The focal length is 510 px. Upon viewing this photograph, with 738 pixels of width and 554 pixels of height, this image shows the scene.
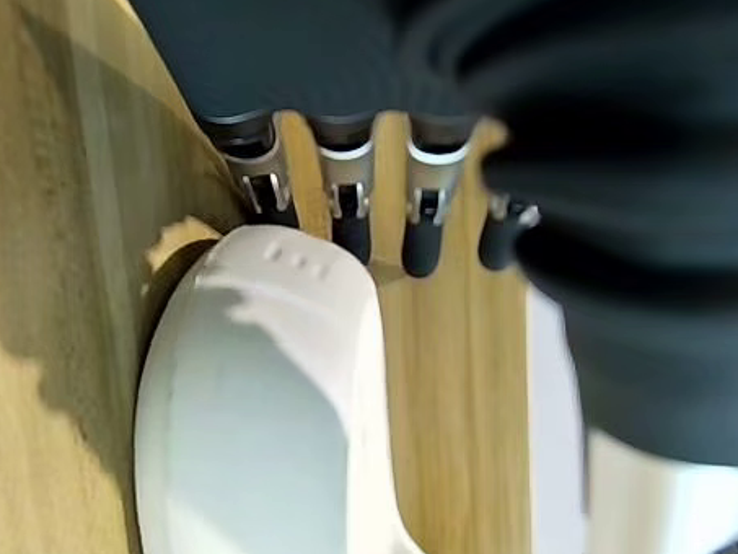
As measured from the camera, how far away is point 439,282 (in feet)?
0.461

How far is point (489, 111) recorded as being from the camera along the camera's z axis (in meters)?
0.052

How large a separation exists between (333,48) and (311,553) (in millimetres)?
54

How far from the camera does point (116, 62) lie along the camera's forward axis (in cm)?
8.1

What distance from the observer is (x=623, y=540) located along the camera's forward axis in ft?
0.177

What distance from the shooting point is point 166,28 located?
0.173 ft

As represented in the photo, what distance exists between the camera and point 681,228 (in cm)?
4.7

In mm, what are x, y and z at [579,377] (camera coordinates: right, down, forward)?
(21, 10, 48)

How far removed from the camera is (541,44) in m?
0.042

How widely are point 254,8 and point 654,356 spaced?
4.6 cm

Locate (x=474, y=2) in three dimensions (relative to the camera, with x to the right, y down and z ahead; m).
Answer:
(0.007, -0.019, 0.037)

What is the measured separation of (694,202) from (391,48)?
3.1 centimetres

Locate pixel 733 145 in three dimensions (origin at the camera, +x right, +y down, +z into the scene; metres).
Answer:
(0.031, -0.011, 0.042)

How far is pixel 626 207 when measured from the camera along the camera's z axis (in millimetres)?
46

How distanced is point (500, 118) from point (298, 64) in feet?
0.067

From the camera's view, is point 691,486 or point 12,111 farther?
point 12,111

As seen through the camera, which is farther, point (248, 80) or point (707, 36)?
point (248, 80)

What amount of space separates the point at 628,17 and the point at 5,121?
64 mm

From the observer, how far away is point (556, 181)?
4.3 cm

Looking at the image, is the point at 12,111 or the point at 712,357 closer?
the point at 712,357
